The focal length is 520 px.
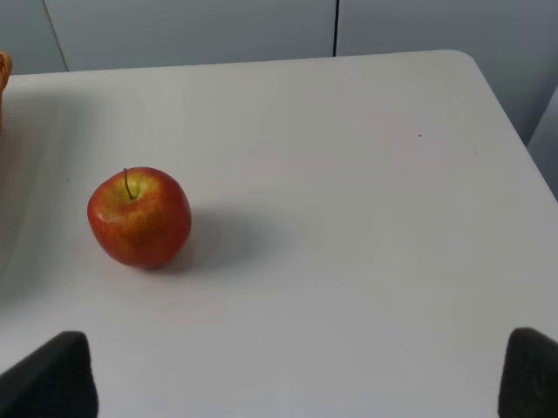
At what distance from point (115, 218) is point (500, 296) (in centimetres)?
31.4

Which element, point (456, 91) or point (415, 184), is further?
point (456, 91)

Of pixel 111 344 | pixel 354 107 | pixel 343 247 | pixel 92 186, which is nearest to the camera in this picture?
pixel 111 344

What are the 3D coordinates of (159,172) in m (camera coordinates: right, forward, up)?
(-0.098, 0.439, 0.033)

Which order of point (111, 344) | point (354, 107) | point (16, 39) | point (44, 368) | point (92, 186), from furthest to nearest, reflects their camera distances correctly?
1. point (16, 39)
2. point (354, 107)
3. point (92, 186)
4. point (111, 344)
5. point (44, 368)

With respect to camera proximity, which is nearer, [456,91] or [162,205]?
[162,205]

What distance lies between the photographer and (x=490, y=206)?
19.63 inches

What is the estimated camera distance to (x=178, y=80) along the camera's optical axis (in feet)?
2.115

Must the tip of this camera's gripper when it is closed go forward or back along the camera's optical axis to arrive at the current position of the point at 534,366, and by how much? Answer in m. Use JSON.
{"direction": "back", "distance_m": 0.019}

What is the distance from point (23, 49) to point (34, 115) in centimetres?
23.5

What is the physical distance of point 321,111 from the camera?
600 millimetres

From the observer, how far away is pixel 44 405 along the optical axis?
0.101m

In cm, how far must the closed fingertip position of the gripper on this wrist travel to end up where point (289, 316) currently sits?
30.7

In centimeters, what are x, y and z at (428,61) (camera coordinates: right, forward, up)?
(19.0, 66.4, 19.0)

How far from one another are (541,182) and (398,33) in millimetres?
354

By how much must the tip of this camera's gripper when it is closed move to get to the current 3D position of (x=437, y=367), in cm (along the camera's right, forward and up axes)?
(11.4, 27.2, -8.4)

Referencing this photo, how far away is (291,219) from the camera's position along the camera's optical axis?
49.1 centimetres

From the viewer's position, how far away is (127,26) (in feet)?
2.470

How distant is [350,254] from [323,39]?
430 millimetres

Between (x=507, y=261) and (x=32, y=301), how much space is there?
400mm

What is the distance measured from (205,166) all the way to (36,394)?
0.451 meters

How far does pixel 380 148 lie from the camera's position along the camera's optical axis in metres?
0.556

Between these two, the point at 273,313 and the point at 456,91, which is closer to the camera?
the point at 273,313

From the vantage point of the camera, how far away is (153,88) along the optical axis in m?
0.634

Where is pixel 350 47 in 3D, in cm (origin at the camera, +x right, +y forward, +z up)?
(11.0, 78.7, 24.7)

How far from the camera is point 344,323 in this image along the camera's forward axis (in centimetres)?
41.7

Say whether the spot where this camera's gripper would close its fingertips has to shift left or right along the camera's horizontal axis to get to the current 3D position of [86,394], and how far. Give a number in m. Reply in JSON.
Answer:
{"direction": "left", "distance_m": 0.047}
